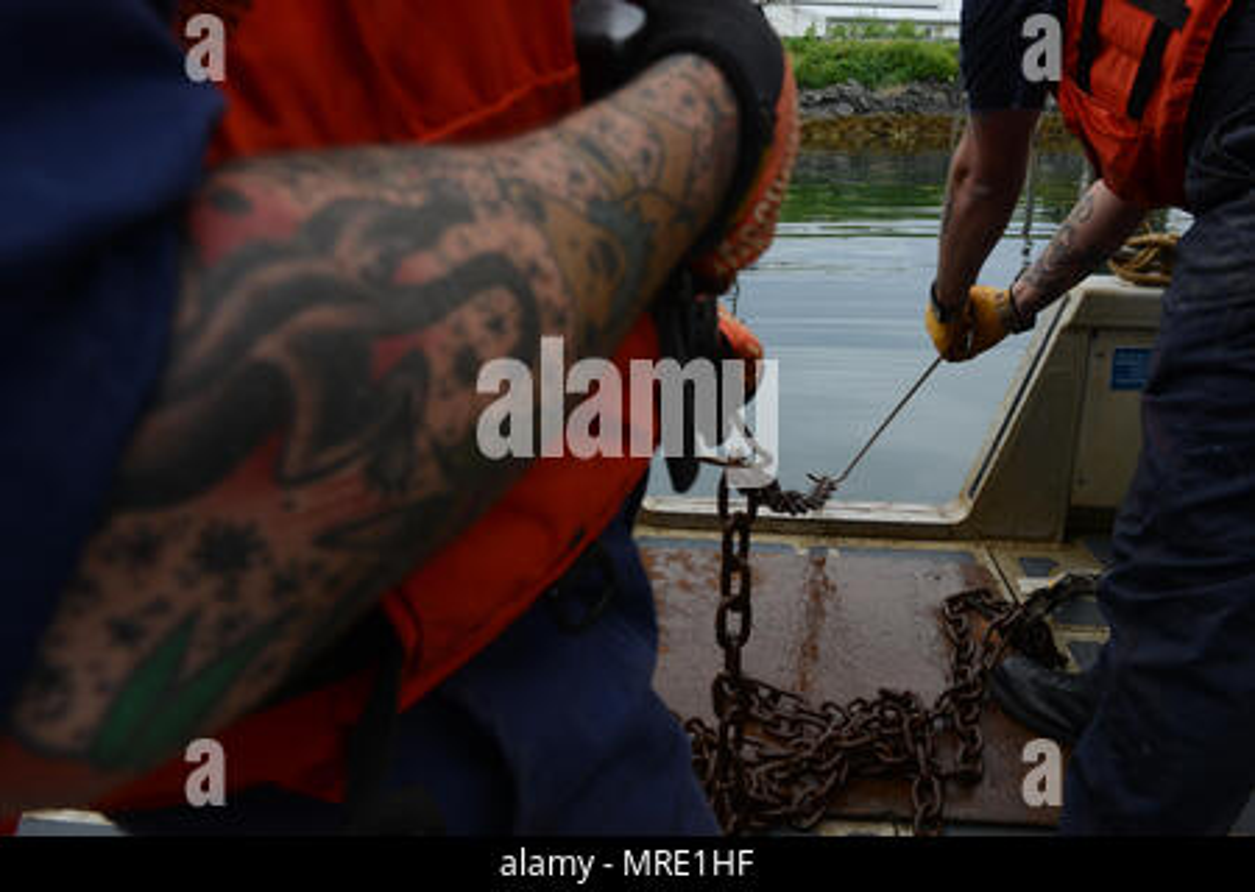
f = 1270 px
I'm curious how wide the black boot is.
about 0.13 meters

Determine the distance from the black boot at pixel <1044, 698> to the rusty chain at pixel <854, 734>.
about 0.41 meters

Give the depth of the black boot relative to the camera.
about 2.54 meters

